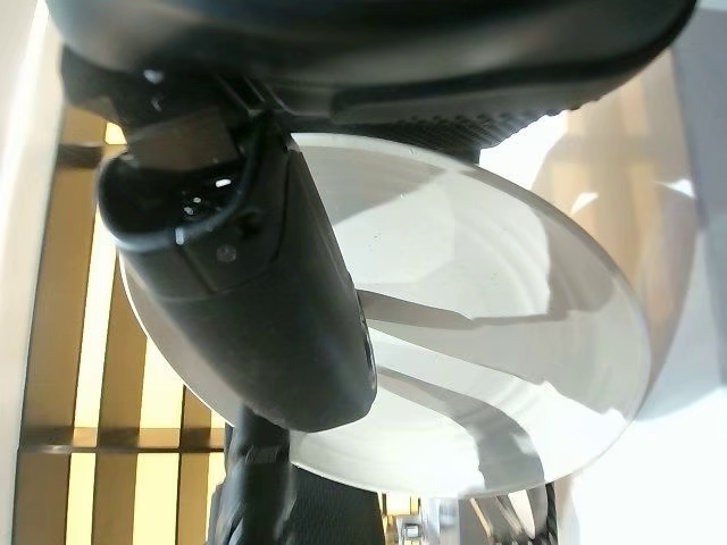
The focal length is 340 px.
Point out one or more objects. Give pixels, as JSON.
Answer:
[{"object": "plate", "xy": [490, 330]}]

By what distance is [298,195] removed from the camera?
0.199ft

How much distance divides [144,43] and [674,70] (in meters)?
0.156

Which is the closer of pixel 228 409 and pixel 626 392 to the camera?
pixel 626 392

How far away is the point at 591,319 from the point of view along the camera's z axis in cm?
11.0

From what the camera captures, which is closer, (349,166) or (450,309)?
(349,166)

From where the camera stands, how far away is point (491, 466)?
0.562ft

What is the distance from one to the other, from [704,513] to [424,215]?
0.427 feet

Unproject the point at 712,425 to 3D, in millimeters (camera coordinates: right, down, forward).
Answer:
(108, 44, 103)

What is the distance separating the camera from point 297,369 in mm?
75

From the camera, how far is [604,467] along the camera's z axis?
152 millimetres

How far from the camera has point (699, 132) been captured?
0.348ft

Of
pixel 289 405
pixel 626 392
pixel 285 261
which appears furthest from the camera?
pixel 626 392

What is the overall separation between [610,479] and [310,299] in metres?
0.171

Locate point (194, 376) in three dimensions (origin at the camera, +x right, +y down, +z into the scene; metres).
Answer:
(-0.085, 0.047, 0.173)

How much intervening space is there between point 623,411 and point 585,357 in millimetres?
26

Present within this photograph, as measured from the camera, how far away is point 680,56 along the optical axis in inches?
4.36

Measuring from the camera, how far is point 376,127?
66 millimetres
